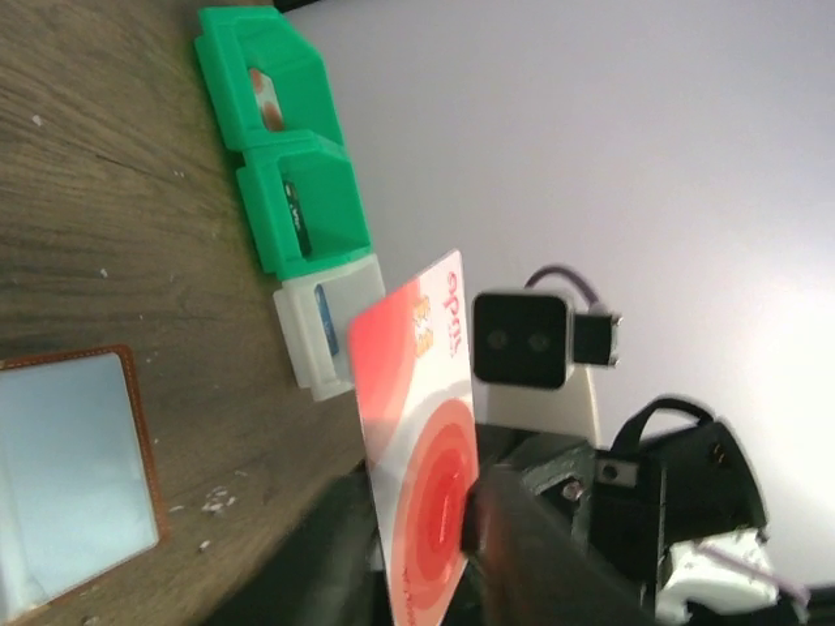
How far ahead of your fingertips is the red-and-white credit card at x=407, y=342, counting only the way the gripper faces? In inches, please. 0.6 in
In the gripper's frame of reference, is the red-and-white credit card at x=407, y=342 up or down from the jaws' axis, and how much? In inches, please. Up: 1.0 in
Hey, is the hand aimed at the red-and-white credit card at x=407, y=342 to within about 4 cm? Yes
